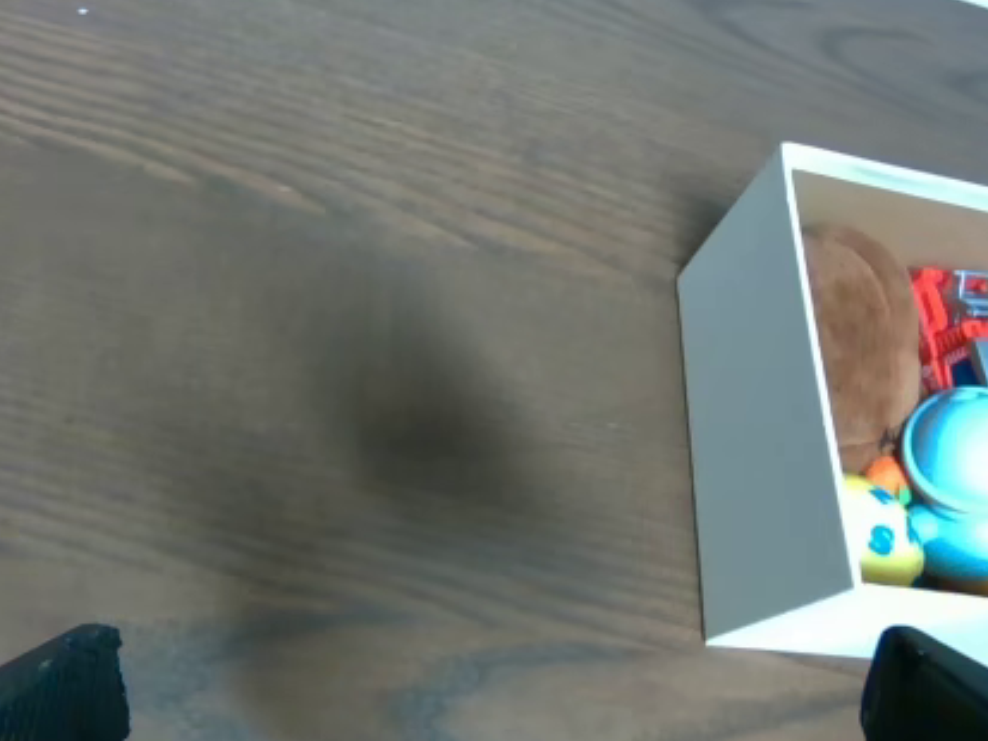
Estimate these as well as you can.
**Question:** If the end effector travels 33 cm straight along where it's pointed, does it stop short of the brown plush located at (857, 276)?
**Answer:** No.

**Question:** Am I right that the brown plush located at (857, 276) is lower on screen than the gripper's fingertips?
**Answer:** No.

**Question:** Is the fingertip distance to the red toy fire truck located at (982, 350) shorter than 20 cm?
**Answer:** No.

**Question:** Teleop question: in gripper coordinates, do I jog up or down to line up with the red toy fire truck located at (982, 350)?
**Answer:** Down.

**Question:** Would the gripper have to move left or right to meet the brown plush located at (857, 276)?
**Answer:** right

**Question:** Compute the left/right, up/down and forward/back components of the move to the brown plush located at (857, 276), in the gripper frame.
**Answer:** 14.9 cm right, 2.1 cm down, 23.0 cm forward.

